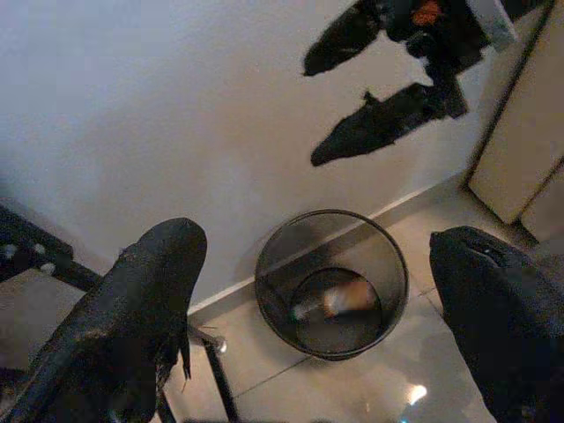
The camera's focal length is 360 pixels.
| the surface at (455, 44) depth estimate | 7.5 inches |
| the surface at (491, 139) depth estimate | 32.2 inches |
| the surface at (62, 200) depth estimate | 16.5 inches |
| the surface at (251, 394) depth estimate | 32.1 inches |
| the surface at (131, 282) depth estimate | 2.7 inches |
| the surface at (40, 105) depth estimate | 13.0 inches |
